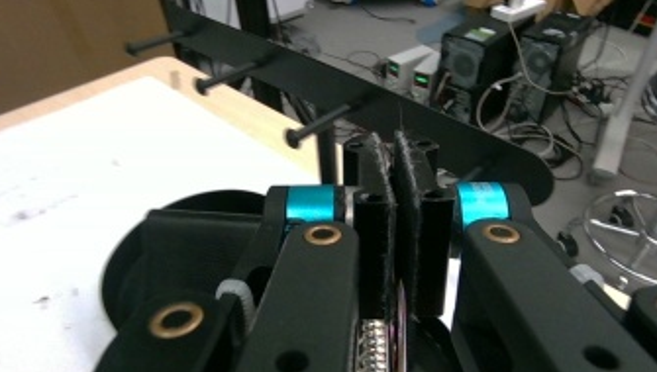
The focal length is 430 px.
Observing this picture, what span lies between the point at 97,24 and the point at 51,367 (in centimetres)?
177.1

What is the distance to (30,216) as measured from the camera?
0.42 metres

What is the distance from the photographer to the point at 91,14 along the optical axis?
1701 mm

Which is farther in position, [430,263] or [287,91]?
[287,91]

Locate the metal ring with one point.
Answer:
[377,357]

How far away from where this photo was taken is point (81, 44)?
1.72 meters

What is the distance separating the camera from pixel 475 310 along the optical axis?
7.6 centimetres

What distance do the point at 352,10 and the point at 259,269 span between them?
279.8 cm

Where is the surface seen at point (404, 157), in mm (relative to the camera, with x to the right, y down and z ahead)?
(19, -7, 103)

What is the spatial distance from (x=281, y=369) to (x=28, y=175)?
52.6cm

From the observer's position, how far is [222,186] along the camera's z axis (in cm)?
43.8

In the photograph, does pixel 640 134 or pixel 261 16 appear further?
pixel 640 134

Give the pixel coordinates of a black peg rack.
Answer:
(406, 122)

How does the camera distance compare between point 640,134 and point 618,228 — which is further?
point 640,134

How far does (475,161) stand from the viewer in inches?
6.55

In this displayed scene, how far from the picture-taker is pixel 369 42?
2.27 meters

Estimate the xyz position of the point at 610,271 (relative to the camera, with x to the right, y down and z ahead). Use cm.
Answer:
(74.5, 22.5, 107.1)

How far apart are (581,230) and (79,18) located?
6.278 ft

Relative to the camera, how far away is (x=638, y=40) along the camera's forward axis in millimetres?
2100
